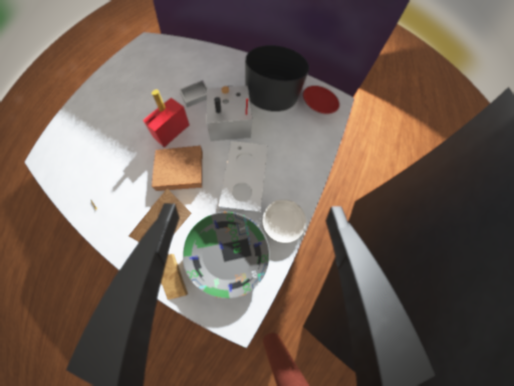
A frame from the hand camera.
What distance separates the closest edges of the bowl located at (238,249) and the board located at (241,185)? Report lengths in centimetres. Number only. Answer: 2.8
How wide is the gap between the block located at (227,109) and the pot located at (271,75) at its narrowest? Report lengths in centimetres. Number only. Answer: 1.2
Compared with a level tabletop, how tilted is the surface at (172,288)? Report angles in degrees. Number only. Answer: 23
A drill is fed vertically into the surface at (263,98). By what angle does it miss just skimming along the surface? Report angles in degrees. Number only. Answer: 3
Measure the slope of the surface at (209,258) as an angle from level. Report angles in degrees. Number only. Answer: 0
